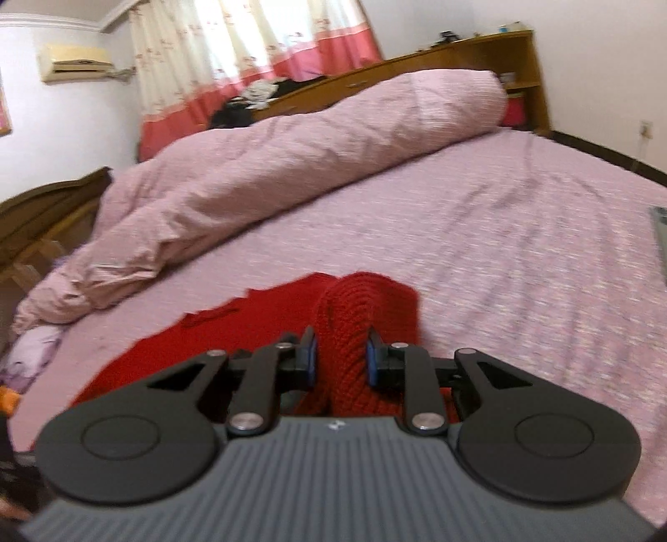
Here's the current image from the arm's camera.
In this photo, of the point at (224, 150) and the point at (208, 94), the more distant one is the point at (208, 94).
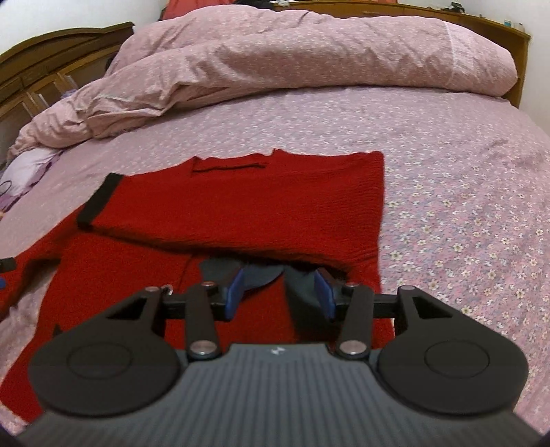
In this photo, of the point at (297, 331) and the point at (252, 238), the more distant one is the point at (252, 238).
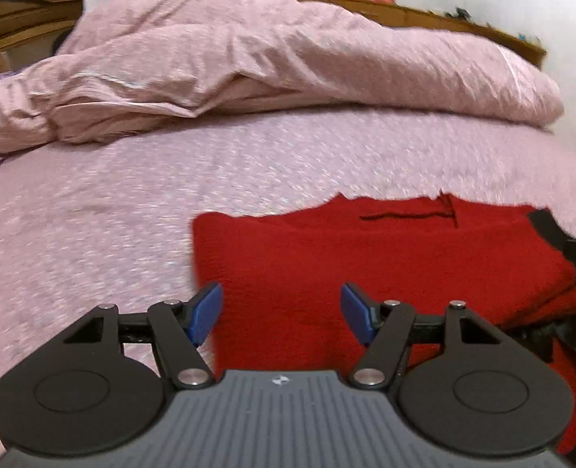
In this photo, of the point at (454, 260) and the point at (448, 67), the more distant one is the point at (448, 67).
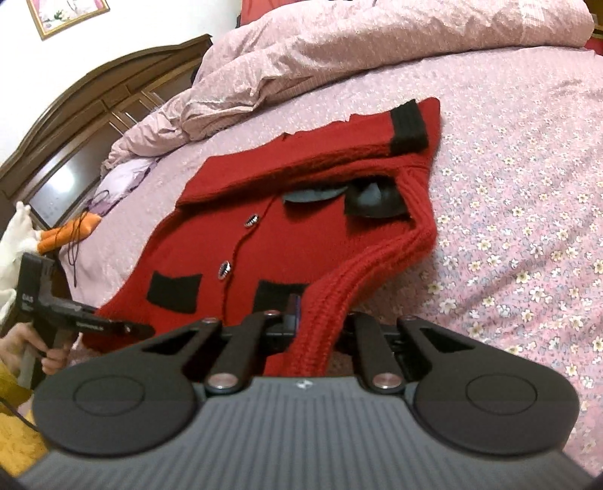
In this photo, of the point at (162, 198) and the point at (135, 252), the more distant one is the point at (162, 198).
